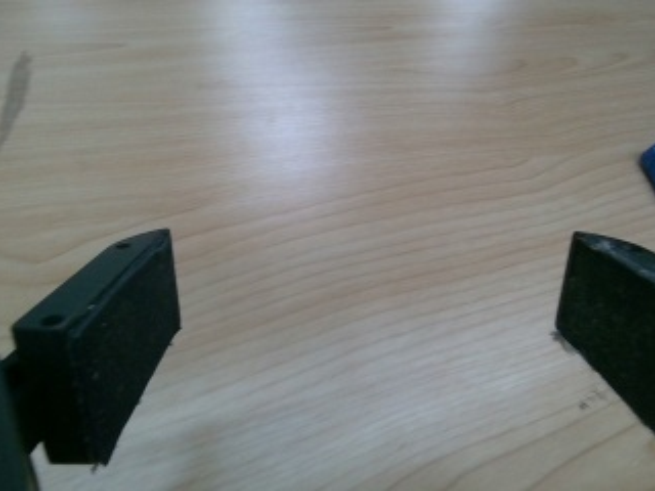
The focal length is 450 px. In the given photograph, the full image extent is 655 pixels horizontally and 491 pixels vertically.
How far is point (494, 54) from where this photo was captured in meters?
0.302

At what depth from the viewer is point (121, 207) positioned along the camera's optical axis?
17.4cm

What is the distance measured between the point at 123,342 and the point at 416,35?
11.77 inches

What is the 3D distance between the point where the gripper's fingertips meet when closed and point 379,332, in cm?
4.3

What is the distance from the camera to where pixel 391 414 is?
0.132m

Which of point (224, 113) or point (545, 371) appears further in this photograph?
point (224, 113)

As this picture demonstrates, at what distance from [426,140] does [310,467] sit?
0.541ft

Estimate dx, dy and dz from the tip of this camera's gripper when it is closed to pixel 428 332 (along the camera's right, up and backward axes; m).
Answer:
(0.026, -0.022, -0.039)

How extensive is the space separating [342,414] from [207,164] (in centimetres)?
12.2

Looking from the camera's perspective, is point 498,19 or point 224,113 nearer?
point 224,113

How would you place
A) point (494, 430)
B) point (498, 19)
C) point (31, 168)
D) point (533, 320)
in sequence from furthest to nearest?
point (498, 19) → point (31, 168) → point (533, 320) → point (494, 430)

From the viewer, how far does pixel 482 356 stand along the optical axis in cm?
14.8

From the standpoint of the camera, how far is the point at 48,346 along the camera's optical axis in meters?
0.062

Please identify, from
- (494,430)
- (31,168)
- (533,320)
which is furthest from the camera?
(31,168)

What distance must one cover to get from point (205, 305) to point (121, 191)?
68mm

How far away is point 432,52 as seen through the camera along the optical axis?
29.3 centimetres

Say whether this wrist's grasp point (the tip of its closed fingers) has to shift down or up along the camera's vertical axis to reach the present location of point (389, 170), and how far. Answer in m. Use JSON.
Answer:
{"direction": "up", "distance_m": 0.042}

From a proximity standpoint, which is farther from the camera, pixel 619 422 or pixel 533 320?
pixel 533 320

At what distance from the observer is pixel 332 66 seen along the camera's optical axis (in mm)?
266

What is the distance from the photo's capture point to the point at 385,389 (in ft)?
0.450

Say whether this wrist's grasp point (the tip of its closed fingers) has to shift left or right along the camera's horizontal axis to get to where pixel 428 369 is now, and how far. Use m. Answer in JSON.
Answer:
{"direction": "right", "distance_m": 0.024}

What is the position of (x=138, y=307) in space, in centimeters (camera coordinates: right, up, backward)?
(-3.5, -1.1, -8.1)

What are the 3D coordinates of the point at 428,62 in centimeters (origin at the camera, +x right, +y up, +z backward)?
(6.5, 11.7, -28.4)

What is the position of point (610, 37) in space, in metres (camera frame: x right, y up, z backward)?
(0.220, 0.161, -0.343)

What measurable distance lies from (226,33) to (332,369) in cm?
23.2

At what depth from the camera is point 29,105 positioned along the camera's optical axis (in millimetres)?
211

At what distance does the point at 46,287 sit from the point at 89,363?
0.100 metres
